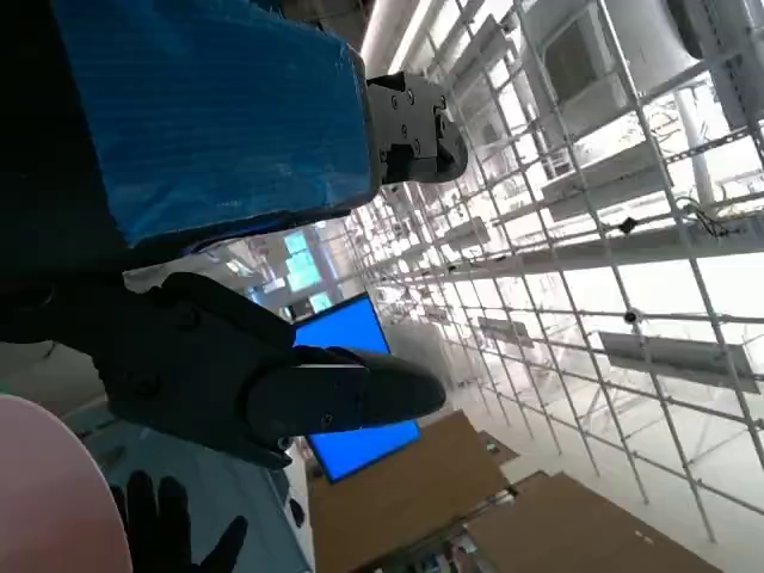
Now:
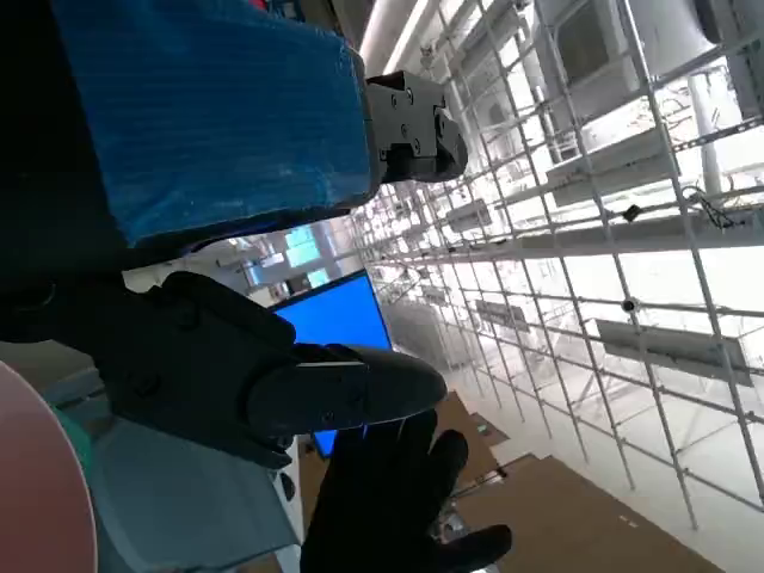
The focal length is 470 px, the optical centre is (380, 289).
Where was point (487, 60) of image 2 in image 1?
[478, 82]
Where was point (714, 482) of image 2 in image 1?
[729, 493]
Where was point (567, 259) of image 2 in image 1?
[567, 273]
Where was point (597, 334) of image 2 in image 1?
[601, 347]
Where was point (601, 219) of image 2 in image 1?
[598, 232]
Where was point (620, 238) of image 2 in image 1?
[618, 250]
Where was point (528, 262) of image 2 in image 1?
[528, 277]
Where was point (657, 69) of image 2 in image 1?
[644, 85]
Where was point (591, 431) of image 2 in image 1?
[601, 445]
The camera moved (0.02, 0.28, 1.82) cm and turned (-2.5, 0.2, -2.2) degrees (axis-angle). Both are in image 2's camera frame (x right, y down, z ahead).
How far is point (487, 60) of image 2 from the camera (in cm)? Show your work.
In image 1: (478, 82)
Lens distortion: small
Without the rotation = (478, 82) rotated by (2.5, -0.2, 2.2) degrees = (487, 61)
Shift in y = 61 − 60 = 1 px, too small to triangulate
Depth by eye ≈ 382.4 cm
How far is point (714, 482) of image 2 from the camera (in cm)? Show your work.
In image 1: (729, 493)
Lens distortion: small
Without the rotation = (729, 493) rotated by (2.5, -0.2, 2.2) degrees = (713, 481)
Shift in x = 713 − 714 = -1 px, too small to triangulate
Depth by eye ≈ 297.6 cm
